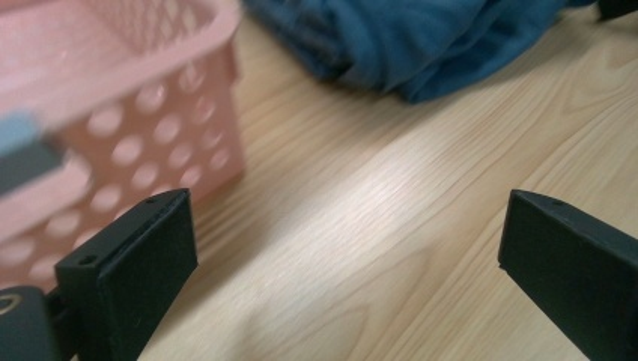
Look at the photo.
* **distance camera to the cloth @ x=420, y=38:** 166 millimetres
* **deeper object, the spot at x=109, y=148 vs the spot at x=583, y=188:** the spot at x=583, y=188
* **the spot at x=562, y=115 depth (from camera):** 201 millimetres
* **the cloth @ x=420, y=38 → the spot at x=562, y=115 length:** 110 millimetres
